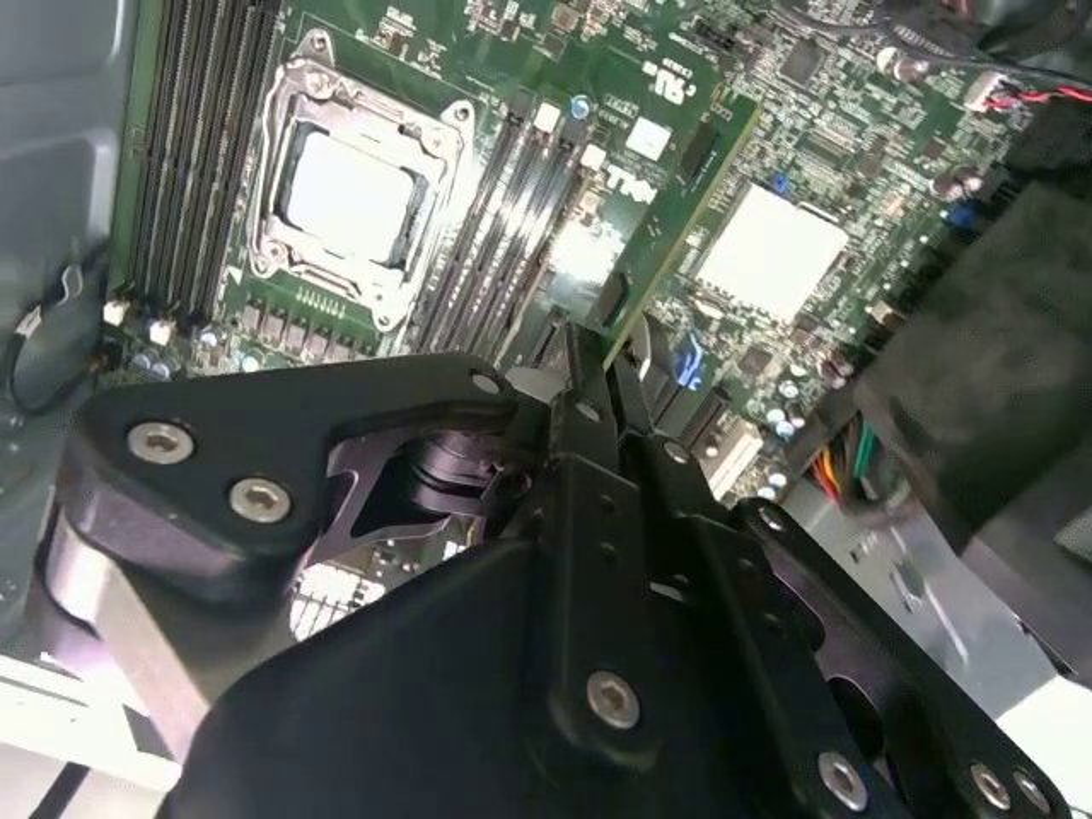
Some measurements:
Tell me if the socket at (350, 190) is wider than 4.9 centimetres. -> yes
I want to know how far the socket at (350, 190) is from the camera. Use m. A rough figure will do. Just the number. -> 0.26
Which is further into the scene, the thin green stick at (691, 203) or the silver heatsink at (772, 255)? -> silver heatsink
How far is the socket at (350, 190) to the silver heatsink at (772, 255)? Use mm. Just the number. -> 165
